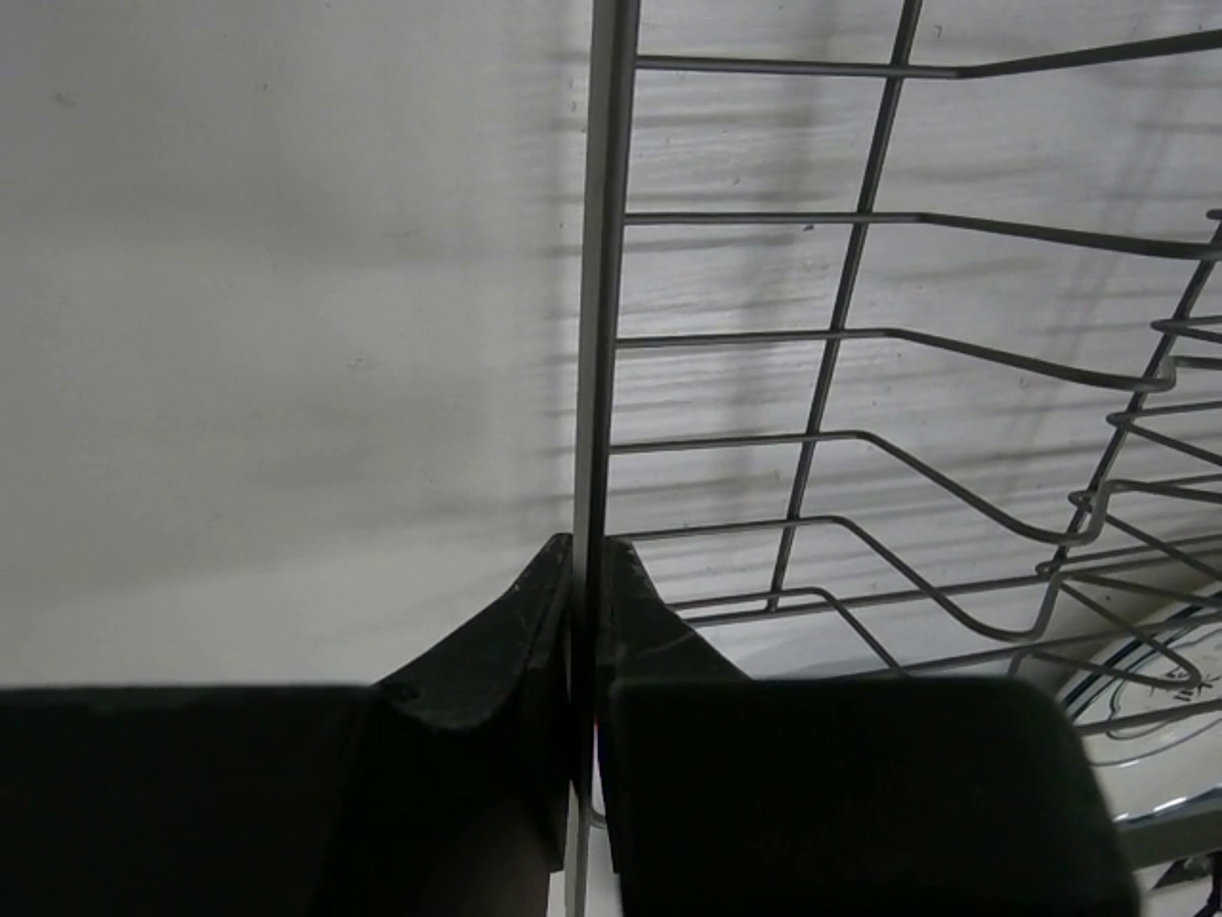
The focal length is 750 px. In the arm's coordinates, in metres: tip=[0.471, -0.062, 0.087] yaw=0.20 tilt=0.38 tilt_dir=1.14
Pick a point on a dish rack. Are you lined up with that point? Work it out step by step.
Dish rack: at (1075, 572)
Spot straight below the gripper: (537, 393)
Gap right in the picture ≈ 0.224 m
Gap up in the picture ≈ -0.116 m
Picture right, in the arm's axes = (cos(yaw), sin(yaw)) = (cos(0.20), sin(0.20)) = (0.980, 0.199)
Picture up, in the arm's axes = (-sin(yaw), cos(yaw)) = (-0.199, 0.980)
Move = gap right * picture right + gap up * picture up = 0.224 * (0.980, 0.199) + (-0.116) * (-0.199, 0.980) = (0.243, -0.069) m
Goal = tip + move = (0.471, -0.062) + (0.243, -0.069) = (0.714, -0.131) m
Distance to move = sqrt(0.243^2 + (-0.069)^2) = 0.253 m
Lined up (within 0.02 m)? 0.253 >= 0.02, so no
